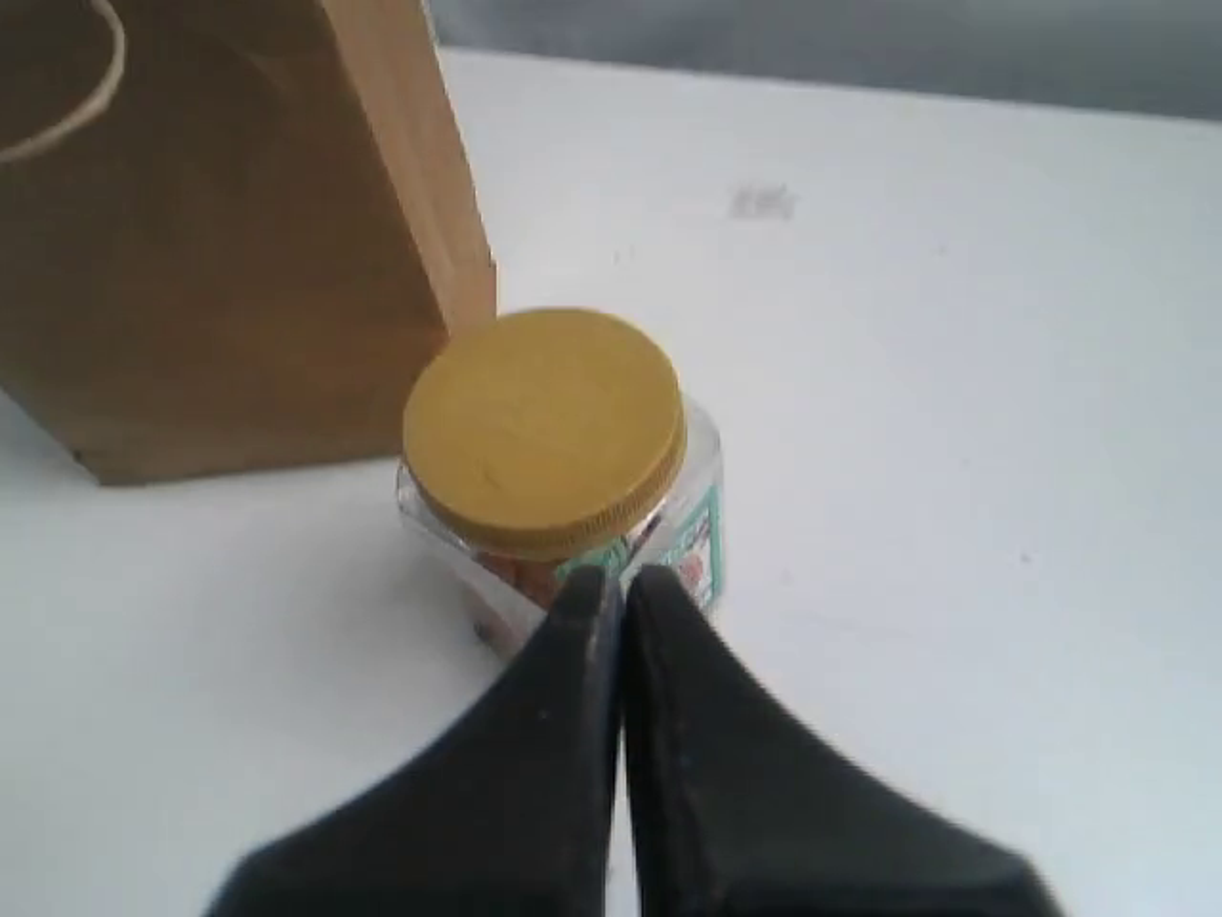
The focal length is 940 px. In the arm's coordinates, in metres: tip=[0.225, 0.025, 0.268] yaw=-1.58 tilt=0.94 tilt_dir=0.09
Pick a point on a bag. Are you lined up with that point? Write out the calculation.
Bag: pixel (231, 230)
Spot straight below the gripper: below the picture
Gap right in the picture ~ -0.165 m
Gap up in the picture ~ 0.225 m
Picture right, in the arm's axes = (cos(yaw), sin(yaw)) = (cos(-1.58), sin(-1.58)) = (-0.009, -1.000)
Picture up, in the arm's axes = (-sin(yaw), cos(yaw)) = (1.000, -0.009)
Move = gap right * picture right + gap up * picture up = -0.165 * (-0.009, -1.000) + 0.225 * (1.000, -0.009) = (0.226, 0.163) m
Target = tip + move = (0.225, 0.025) + (0.226, 0.163) = (0.451, 0.188) m
Length of the move = sqrt(0.226**2 + 0.163**2) = 0.279 m
Lined up (within 0.02 m)? 0.279 >= 0.02, so no
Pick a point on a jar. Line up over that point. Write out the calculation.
Jar: pixel (556, 469)
Spot straight below the gripper: below the picture
Gap right in the picture ~ -0.033 m
Gap up in the picture ~ 0.110 m
Picture right, in the arm's axes = (cos(yaw), sin(yaw)) = (cos(-1.58), sin(-1.58)) = (-0.009, -1.000)
Picture up, in the arm's axes = (-sin(yaw), cos(yaw)) = (1.000, -0.009)
Move = gap right * picture right + gap up * picture up = -0.033 * (-0.009, -1.000) + 0.110 * (1.000, -0.009) = (0.110, 0.032) m
Target = tip + move = (0.225, 0.025) + (0.110, 0.032) = (0.335, 0.057) m
Length of the move = sqrt(0.110**2 + 0.032**2) = 0.115 m
Lined up before moving (within 0.02 m)? 0.115 >= 0.02, so no
